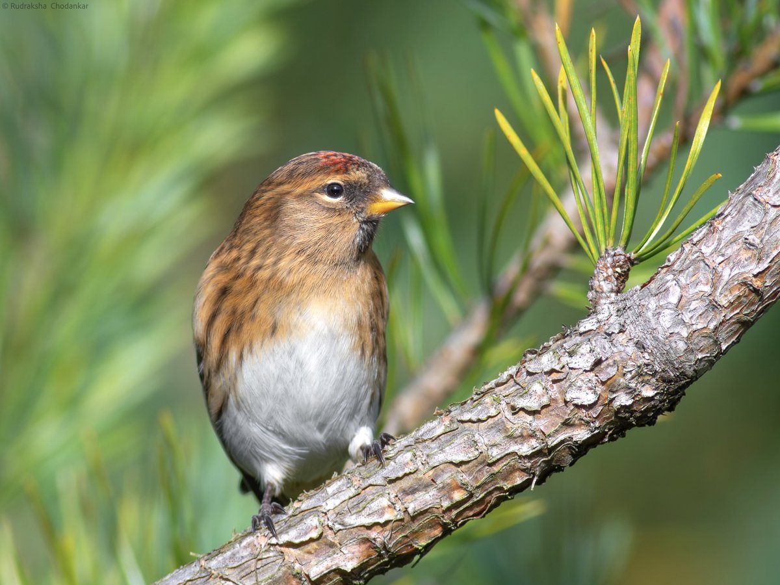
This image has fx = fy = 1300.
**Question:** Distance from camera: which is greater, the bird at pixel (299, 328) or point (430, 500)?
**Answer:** The bird at pixel (299, 328).

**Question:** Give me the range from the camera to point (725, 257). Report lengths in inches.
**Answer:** 8.3 inches.

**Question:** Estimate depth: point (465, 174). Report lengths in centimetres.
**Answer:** 39.5 centimetres.

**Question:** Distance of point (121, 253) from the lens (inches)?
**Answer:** 11.2 inches.

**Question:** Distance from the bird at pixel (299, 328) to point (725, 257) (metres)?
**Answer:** 0.132 metres.

